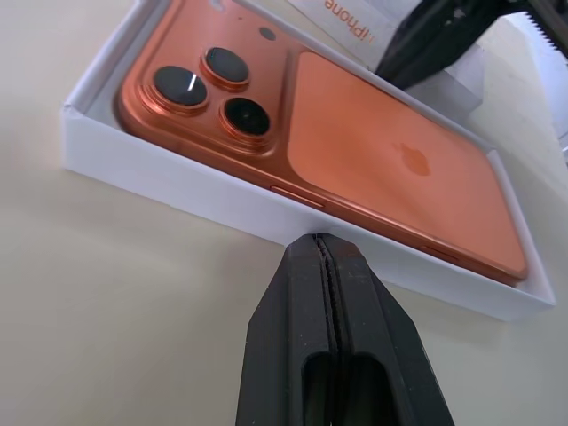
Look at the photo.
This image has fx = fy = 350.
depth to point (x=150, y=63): 0.095 m
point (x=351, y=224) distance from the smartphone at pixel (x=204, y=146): 0.045 m
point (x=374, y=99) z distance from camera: 0.149 m
